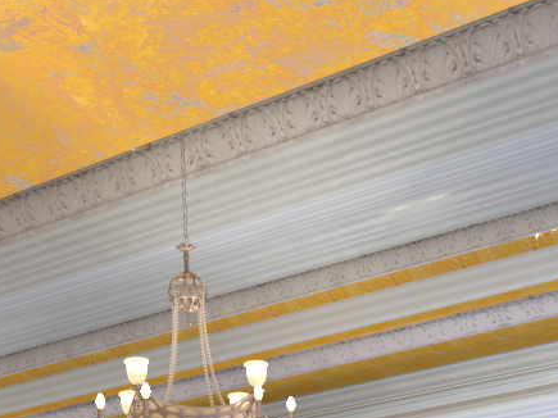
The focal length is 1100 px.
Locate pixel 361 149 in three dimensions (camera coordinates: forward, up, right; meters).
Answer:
(6.29, 0.31, 0.45)

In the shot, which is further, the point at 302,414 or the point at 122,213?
the point at 302,414

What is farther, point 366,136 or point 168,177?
point 168,177

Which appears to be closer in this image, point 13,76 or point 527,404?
point 13,76

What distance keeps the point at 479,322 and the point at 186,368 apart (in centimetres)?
204

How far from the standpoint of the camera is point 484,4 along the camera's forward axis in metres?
2.73

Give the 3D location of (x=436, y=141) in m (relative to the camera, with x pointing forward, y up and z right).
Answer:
(6.08, 0.34, 0.83)

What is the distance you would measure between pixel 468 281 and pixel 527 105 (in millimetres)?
1105

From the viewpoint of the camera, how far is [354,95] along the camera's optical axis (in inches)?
245

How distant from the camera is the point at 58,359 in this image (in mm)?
7899

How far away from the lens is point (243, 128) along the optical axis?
21.6ft

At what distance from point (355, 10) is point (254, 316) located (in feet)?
14.9

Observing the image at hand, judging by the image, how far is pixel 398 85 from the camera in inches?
241

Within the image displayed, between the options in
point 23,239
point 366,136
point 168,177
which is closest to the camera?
point 366,136

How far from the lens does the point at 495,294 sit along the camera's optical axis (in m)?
6.33

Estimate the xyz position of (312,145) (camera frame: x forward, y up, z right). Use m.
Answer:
(6.41, 0.33, 0.19)

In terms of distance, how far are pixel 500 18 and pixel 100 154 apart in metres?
3.02

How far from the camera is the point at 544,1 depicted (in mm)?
5674

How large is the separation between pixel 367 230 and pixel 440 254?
0.48 m

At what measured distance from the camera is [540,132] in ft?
19.2

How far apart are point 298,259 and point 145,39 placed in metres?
4.16

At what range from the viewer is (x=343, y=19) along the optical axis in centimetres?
278

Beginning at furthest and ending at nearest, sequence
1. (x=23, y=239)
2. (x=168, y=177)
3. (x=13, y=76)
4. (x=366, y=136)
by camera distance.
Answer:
(x=23, y=239) → (x=168, y=177) → (x=366, y=136) → (x=13, y=76)
